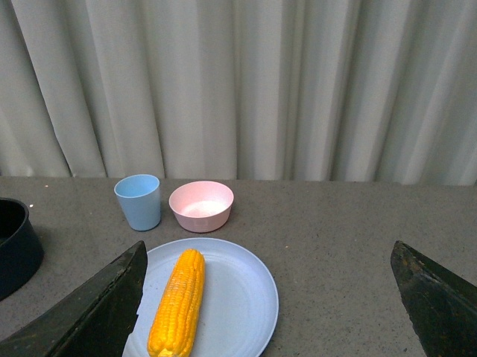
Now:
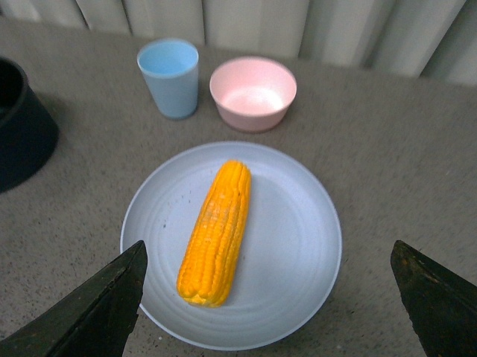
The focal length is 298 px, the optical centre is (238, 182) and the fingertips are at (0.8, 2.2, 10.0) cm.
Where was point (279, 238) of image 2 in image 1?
[232, 304]
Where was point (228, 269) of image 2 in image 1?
[189, 325]
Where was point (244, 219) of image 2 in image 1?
[201, 289]
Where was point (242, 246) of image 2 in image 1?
[201, 313]
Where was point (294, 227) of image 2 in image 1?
[243, 295]
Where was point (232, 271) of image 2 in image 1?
[193, 329]
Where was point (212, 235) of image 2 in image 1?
[175, 300]
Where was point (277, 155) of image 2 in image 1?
[224, 243]
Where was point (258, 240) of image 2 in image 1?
[214, 309]
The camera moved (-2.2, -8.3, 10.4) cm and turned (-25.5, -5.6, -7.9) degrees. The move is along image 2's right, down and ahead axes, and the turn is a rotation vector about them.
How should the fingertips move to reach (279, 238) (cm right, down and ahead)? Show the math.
In image 1: (232, 304)
Lens distortion: small
With the camera's turn undone = (232, 304) rotated by (25.5, 5.6, 7.9) degrees = (254, 166)
Shift in y = 166 − 238 = -72 px
Pixels from centre = 166 − 182 = -16 px
Depth = (focal length × move down − pixels from centre × move ahead) ÷ shift = (298 × (-8.3) − (-16) × 10.4) ÷ (-72) = (-2473.4 − (-166.4)) ÷ (-72) = -2307 ÷ (-72) = 32.0 cm
Right of the camera = (x − centre x) × depth ÷ focal length = (279 − 238) × 32.0 ÷ 298 = 4.4 cm
Down from the camera = (y − centre y) × depth ÷ focal length = (238 − 182) × 32.0 ÷ 298 = 6.0 cm
From the fingertips = (right, down, depth) − fingertips = (4.4, 6.0, 32.0) − (0.8, 2.2, 10.0) = (3.6, 3.8, 22.0) cm
Between the fingers? no
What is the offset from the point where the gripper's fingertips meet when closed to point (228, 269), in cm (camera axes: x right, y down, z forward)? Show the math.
In image 1: (189, 325)
Lens distortion: small
With the camera's turn undone = (189, 325) rotated by (25.5, 5.6, 7.9) degrees = (214, 177)
Shift in y = 177 − 269 = -92 px
Pixels from centre = 177 − 182 = -5 px
Depth = (focal length × move down − pixels from centre × move ahead) ÷ shift = (298 × (-8.3) − (-5) × 10.4) ÷ (-92) = (-2473.4 − (-52)) ÷ (-92) = -2421.4 ÷ (-92) = 26.3 cm
Right of the camera = (x − centre x) × depth ÷ focal length = (228 − 238) × 26.3 ÷ 298 = -0.9 cm
Down from the camera = (y − centre y) × depth ÷ focal length = (269 − 182) × 26.3 ÷ 298 = 7.7 cm
From the fingertips = (right, down, depth) − fingertips = (-0.9, 7.7, 26.3) − (0.8, 2.2, 10.0) = (-1.7, 5.5, 16.3) cm
Between the fingers? no
